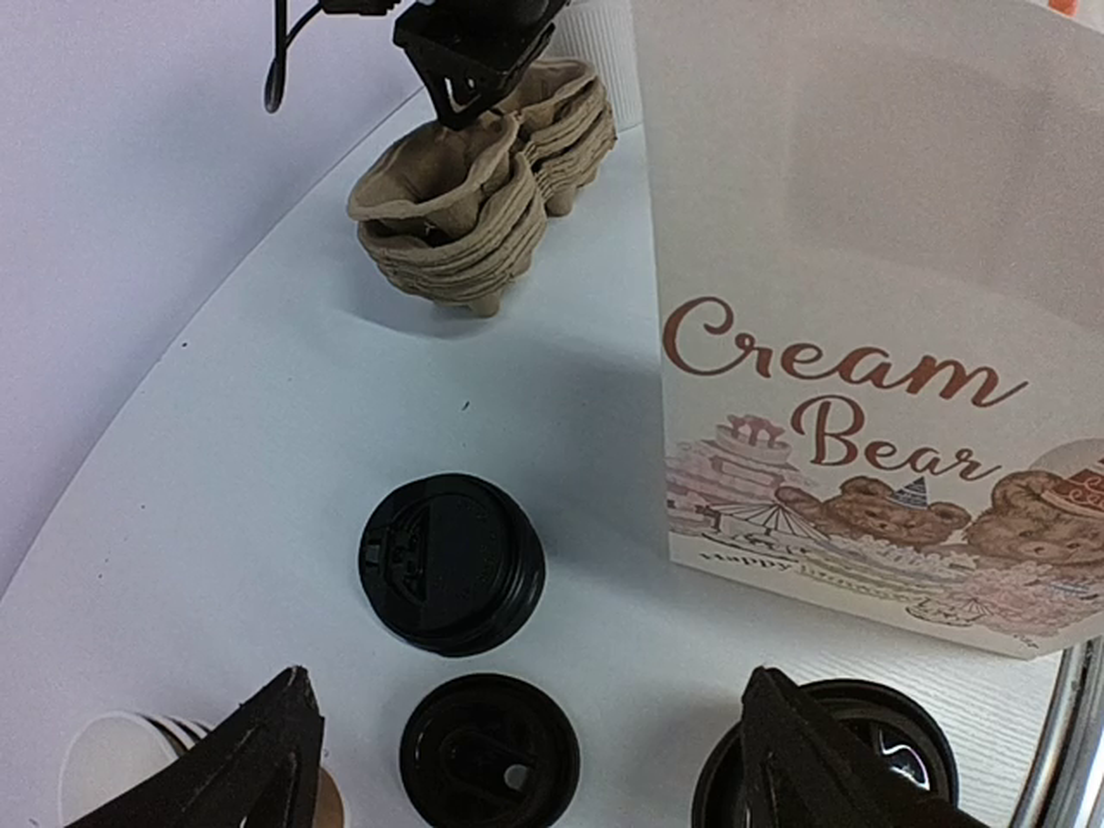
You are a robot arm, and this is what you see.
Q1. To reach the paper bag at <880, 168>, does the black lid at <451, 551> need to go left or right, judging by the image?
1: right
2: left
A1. 1

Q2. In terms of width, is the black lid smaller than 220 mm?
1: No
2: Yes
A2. 2

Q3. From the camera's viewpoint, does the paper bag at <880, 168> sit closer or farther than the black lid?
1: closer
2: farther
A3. 1

